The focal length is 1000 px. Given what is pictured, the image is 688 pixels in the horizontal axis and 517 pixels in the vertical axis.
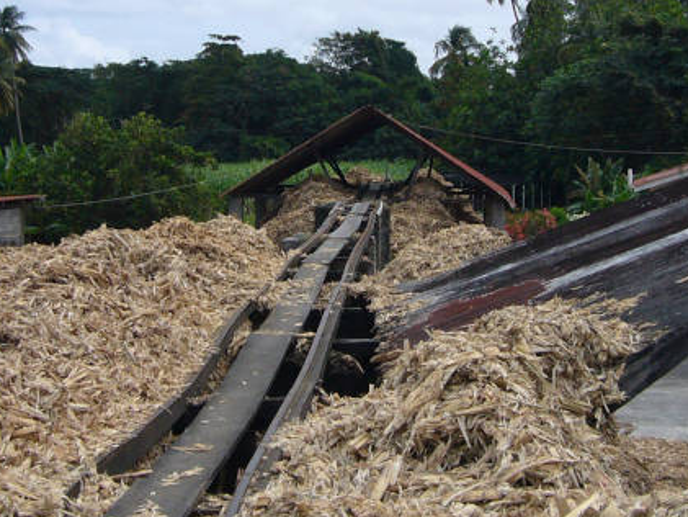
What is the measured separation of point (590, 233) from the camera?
6242 millimetres

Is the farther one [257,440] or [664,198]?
[664,198]

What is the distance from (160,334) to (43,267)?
119 cm

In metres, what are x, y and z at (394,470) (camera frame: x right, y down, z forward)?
(0.15, 0.63, 3.04)

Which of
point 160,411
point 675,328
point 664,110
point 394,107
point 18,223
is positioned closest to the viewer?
point 675,328

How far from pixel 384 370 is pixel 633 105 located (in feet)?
90.8

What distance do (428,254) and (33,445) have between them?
20.0 feet

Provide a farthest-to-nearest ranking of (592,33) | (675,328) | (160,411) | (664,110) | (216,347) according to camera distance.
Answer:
(592,33)
(664,110)
(216,347)
(160,411)
(675,328)

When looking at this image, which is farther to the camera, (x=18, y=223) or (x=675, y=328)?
(x=18, y=223)

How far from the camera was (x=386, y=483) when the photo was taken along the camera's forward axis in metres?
2.98

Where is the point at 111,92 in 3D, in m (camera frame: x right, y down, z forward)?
(-13.55, -9.73, 58.23)

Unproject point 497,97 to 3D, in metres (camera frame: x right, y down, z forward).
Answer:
(5.91, -6.19, 37.88)

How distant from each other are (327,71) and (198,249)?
53621mm

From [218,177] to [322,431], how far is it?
32.7 meters

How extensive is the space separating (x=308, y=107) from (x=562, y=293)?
4558cm

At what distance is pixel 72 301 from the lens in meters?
5.98

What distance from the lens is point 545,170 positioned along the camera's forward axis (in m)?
34.0

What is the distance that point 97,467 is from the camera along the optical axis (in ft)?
12.6

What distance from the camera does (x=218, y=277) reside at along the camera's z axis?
315 inches

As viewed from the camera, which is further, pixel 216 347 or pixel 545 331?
pixel 216 347

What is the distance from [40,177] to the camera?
27898 mm

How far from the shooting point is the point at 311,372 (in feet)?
17.1

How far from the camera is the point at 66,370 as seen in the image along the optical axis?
4924 mm
